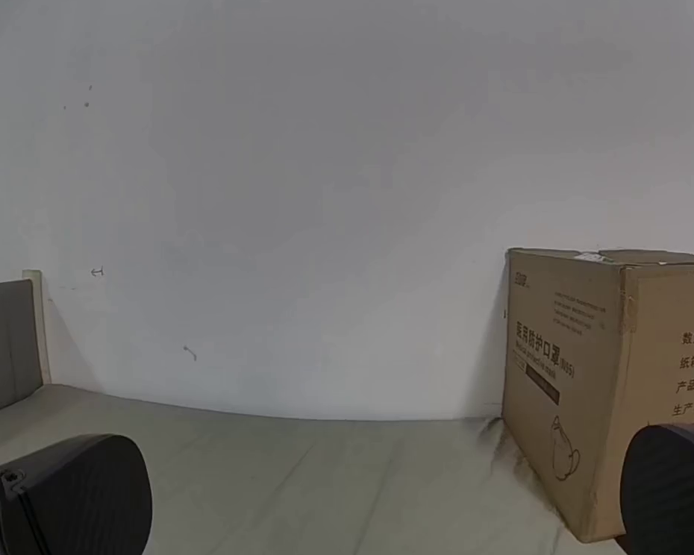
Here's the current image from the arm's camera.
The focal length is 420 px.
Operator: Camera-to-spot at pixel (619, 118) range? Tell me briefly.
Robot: Its depth is about 104.4 centimeters.
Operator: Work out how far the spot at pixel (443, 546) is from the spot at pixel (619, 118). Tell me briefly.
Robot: Somewhere around 122.7 centimeters.
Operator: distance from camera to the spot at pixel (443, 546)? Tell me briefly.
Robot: Estimated at 63.3 centimeters.
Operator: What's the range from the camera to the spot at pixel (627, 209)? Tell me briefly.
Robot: About 107.6 centimeters from the camera.
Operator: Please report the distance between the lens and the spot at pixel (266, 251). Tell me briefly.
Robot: Approximately 118.2 centimeters.
